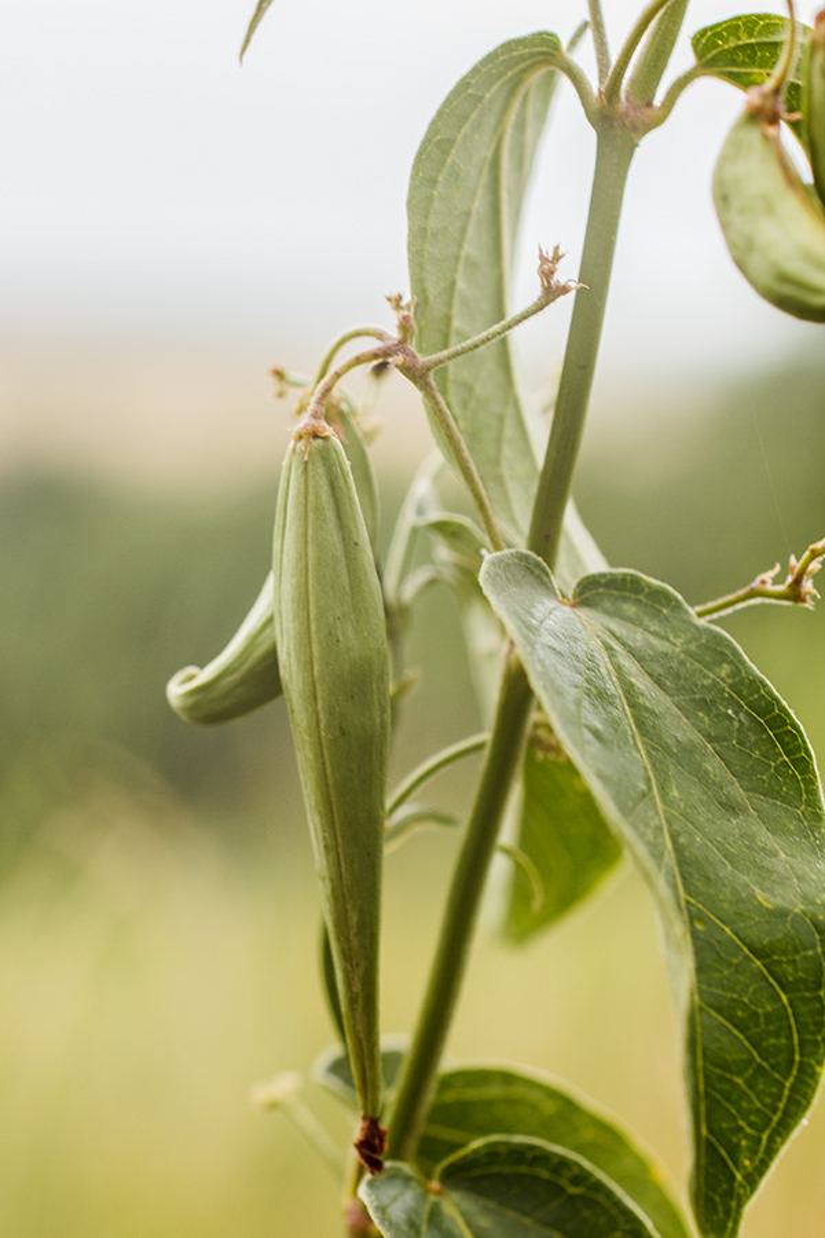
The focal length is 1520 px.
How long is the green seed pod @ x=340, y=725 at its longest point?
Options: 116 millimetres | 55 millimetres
55 millimetres

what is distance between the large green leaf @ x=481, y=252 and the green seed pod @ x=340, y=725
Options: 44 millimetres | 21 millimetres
44 millimetres

